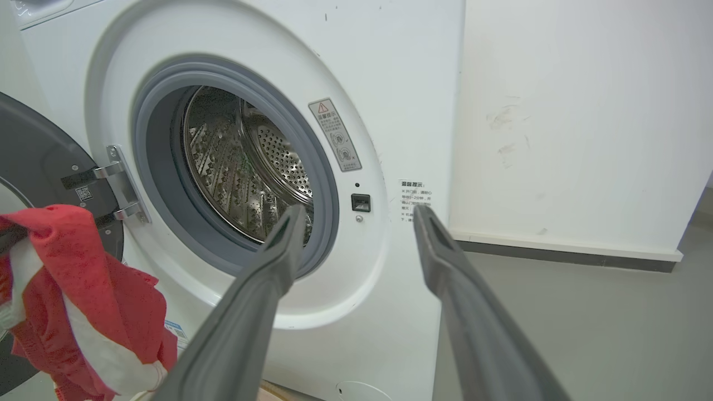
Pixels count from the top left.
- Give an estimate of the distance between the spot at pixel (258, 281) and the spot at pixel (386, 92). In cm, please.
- 21.2 cm
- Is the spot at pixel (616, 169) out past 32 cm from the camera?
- yes
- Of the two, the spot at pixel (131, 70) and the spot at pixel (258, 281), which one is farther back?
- the spot at pixel (131, 70)
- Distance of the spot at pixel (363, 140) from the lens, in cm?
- 28.7 cm
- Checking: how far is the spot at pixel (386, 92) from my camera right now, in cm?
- 24.4 cm
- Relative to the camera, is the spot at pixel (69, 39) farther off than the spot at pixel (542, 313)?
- no
